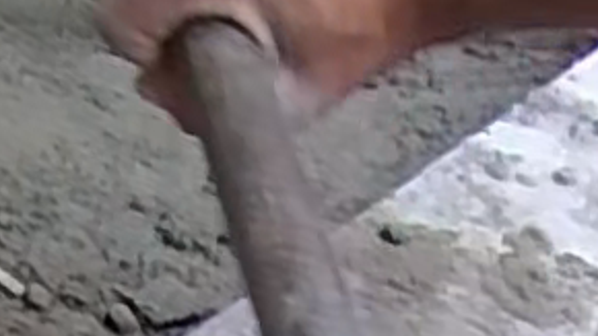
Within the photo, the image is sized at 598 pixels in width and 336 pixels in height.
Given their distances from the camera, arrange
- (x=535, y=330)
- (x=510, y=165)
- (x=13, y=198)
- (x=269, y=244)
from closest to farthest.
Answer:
(x=269, y=244), (x=535, y=330), (x=510, y=165), (x=13, y=198)

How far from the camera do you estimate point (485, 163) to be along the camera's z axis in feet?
2.255

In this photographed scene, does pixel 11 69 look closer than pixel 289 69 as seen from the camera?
No

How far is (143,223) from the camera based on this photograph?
0.771 meters

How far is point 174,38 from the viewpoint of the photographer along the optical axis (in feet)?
1.438

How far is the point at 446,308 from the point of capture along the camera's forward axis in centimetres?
59.0

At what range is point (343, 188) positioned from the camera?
82.9 cm

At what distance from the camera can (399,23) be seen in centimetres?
44.3

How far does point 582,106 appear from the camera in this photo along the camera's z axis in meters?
0.749

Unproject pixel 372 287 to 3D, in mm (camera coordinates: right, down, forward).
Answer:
(32, 53, 592)

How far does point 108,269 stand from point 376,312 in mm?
198

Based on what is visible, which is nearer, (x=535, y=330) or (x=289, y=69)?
(x=289, y=69)

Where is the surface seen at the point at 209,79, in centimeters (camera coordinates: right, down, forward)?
(-2.9, -2.8, 42.2)

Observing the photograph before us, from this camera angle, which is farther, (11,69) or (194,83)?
(11,69)

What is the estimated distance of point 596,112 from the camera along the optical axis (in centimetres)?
74.7

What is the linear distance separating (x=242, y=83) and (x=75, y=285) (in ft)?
1.042

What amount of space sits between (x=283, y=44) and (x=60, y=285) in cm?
31.2

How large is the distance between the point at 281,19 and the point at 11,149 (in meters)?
0.431

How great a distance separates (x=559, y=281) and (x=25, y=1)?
492mm

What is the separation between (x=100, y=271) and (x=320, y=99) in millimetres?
304

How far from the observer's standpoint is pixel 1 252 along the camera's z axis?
0.729 meters

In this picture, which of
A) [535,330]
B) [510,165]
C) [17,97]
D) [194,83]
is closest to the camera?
[194,83]

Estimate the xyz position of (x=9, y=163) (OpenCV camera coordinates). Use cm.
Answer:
(-18.0, -0.2, 81.0)
